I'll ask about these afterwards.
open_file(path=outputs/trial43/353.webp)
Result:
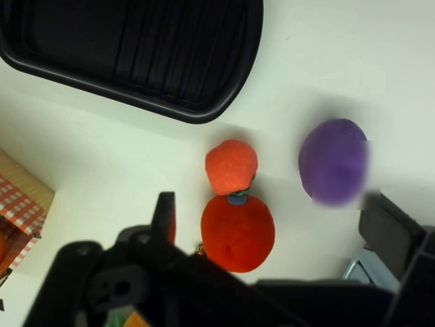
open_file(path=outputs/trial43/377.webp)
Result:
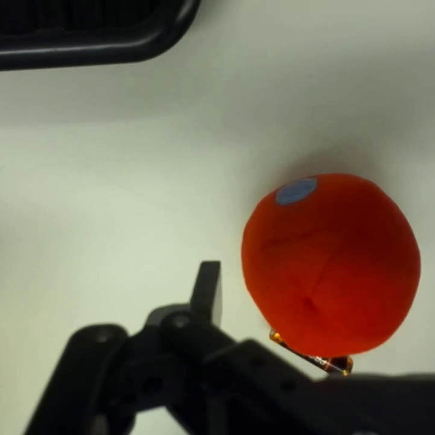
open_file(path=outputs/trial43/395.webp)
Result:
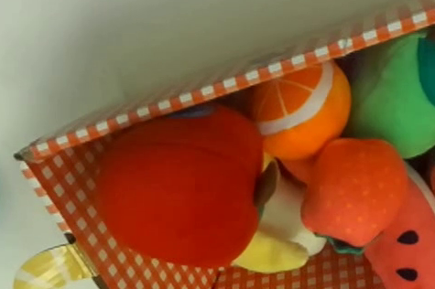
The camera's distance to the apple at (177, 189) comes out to 286 mm.
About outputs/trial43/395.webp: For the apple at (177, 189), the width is 73 mm.
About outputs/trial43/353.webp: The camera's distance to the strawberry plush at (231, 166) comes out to 341 mm.
